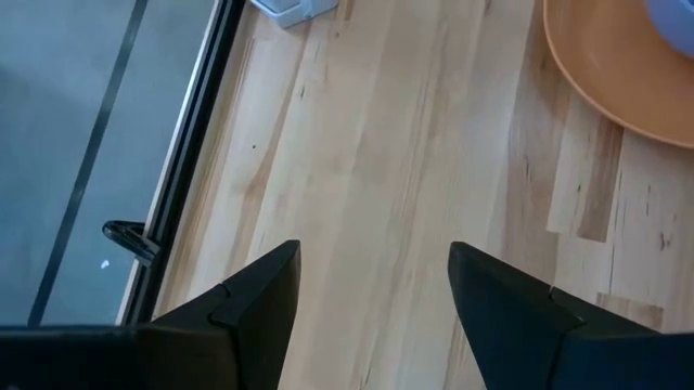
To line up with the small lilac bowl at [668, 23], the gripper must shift right.
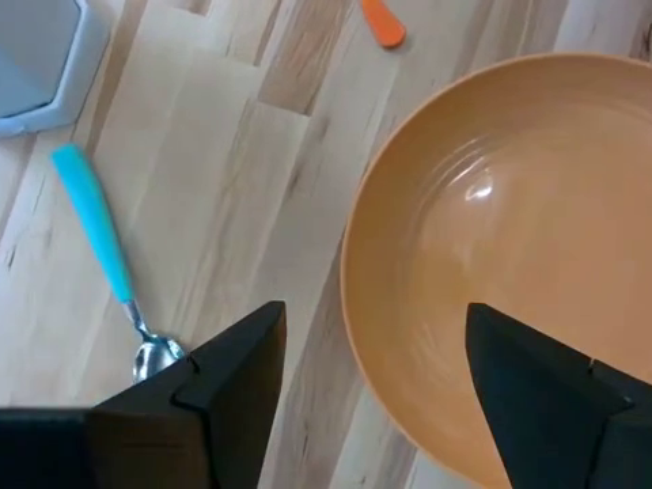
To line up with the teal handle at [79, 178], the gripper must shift left.
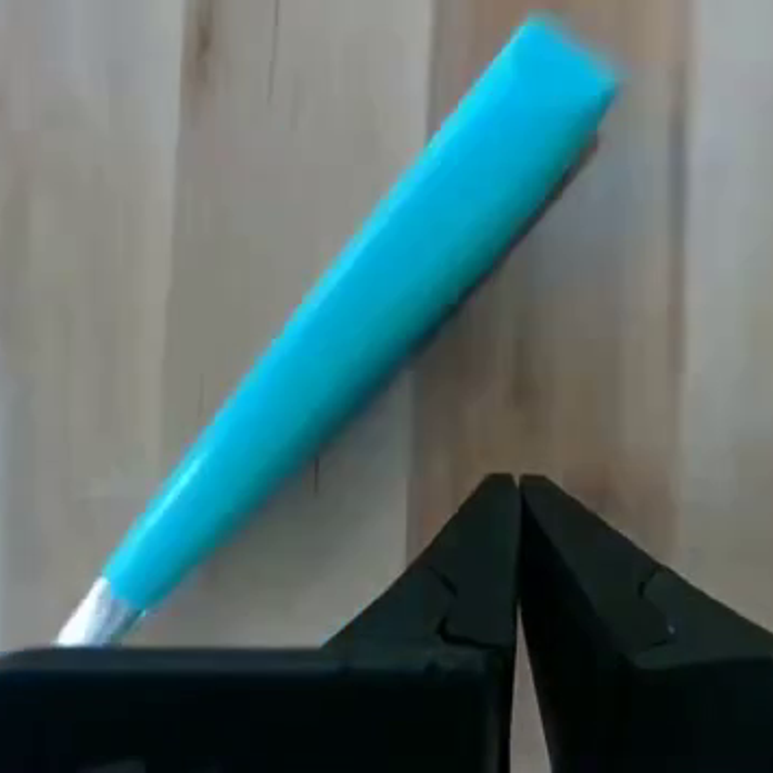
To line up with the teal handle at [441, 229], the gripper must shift left.
